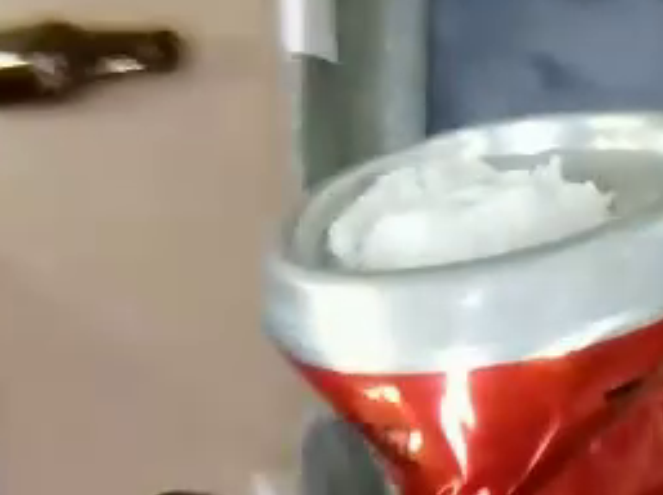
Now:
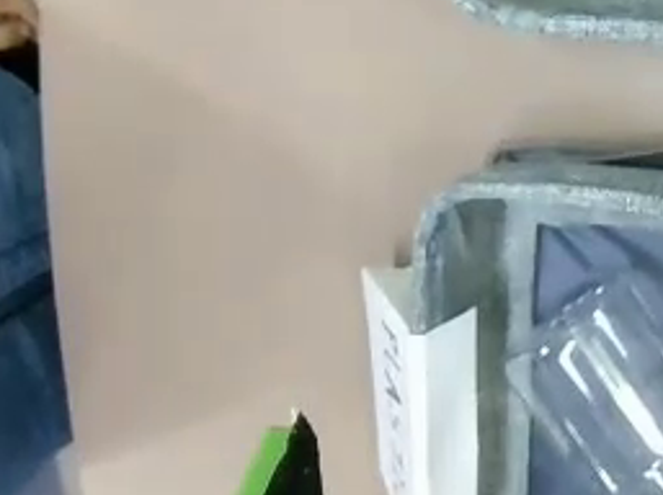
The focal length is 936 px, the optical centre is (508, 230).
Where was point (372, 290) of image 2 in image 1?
[260, 489]
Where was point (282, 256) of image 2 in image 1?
[181, 459]
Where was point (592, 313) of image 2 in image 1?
out of view
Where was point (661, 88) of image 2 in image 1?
hidden
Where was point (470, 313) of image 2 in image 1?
out of view
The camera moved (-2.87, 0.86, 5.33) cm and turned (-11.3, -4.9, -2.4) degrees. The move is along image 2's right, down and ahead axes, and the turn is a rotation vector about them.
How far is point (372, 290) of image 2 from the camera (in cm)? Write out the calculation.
In image 1: (260, 489)
Lens distortion: too large to triangulate
Depth ~ 46.8 cm
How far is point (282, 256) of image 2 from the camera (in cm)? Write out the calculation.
In image 1: (181, 459)
Lens distortion: too large to triangulate
Depth ~ 54.2 cm
